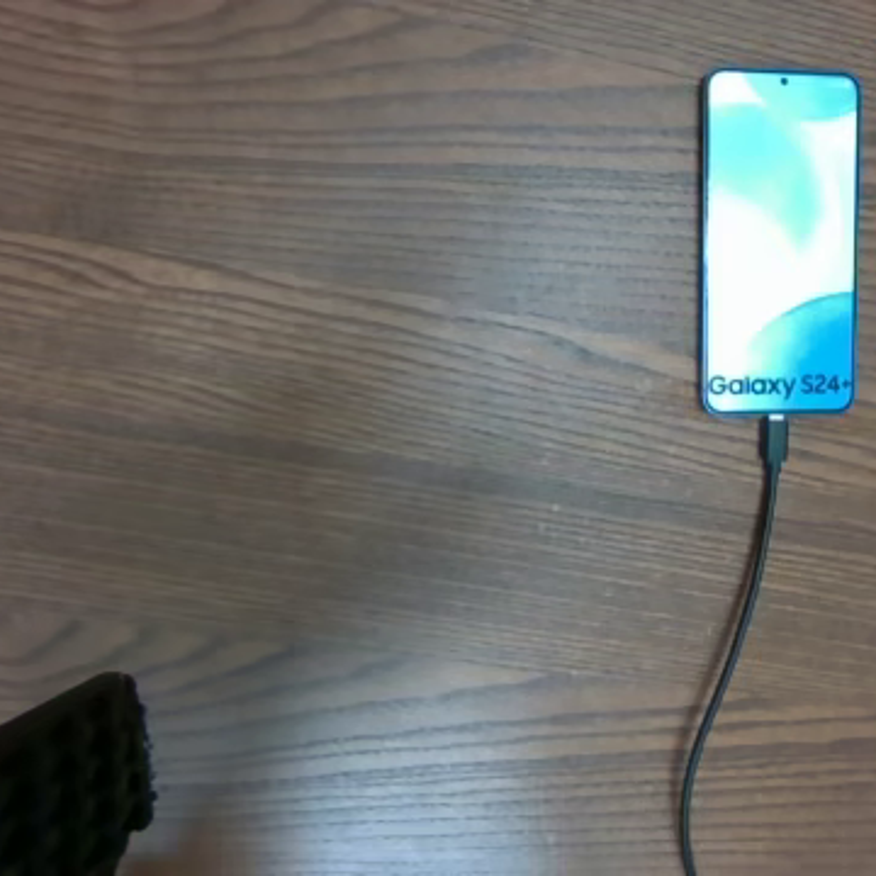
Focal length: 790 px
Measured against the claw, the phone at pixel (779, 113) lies right.
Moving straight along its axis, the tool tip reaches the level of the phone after 319 millimeters.
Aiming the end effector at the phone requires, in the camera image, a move up.
